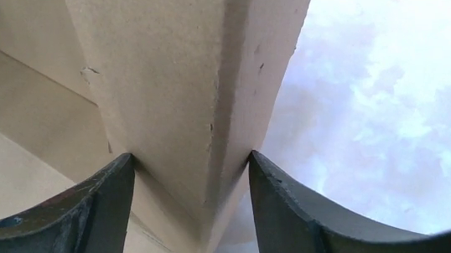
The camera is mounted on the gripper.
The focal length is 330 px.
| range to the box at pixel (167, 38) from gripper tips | 7.9 cm |
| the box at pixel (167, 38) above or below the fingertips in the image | above |
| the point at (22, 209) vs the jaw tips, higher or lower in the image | lower |
